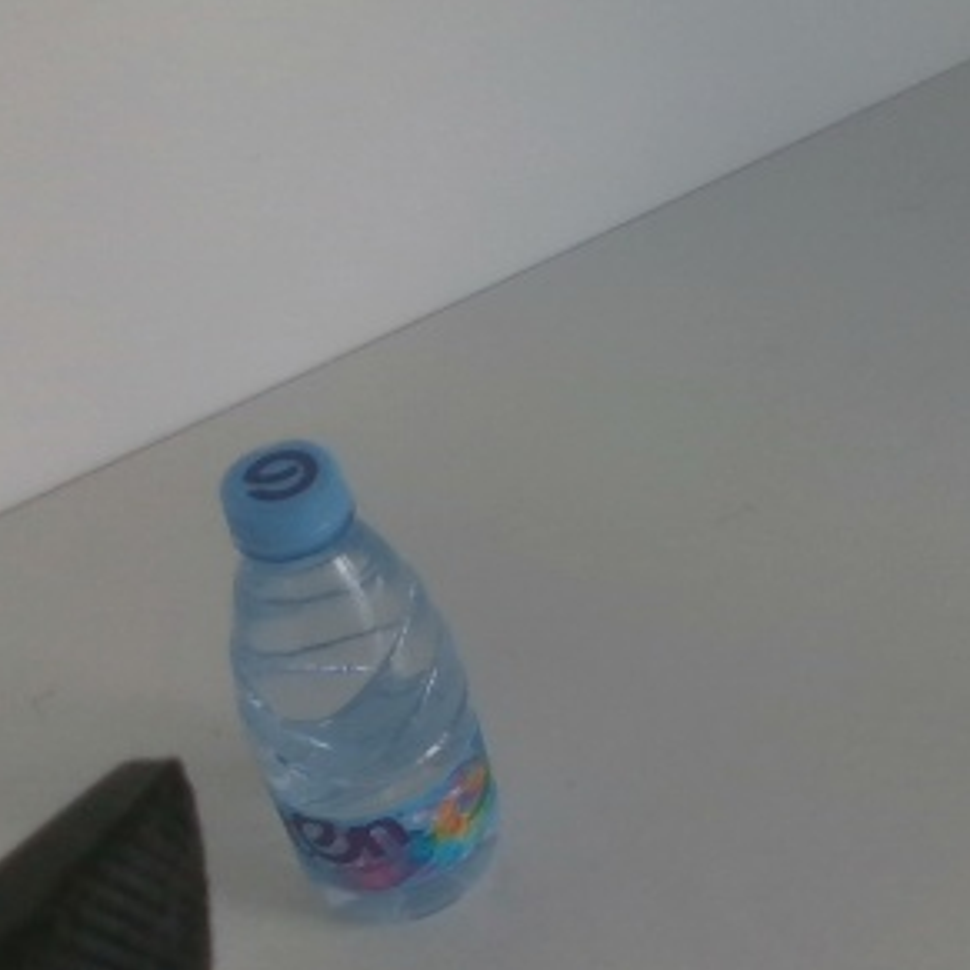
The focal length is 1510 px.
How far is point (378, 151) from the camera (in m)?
0.671
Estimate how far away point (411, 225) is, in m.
0.700
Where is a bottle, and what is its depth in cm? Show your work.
Position in the image: (345, 658)
Endpoints: (245, 718), (451, 641)
Apparent span = sqrt((451 - 245)**2 + (718 - 641)**2) = 220 px
Real span ~ 6.3 cm
Depth = focal length * real span / apparent span = 1510 * 6.3 / 220 = 43.2 cm
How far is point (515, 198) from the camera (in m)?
0.726
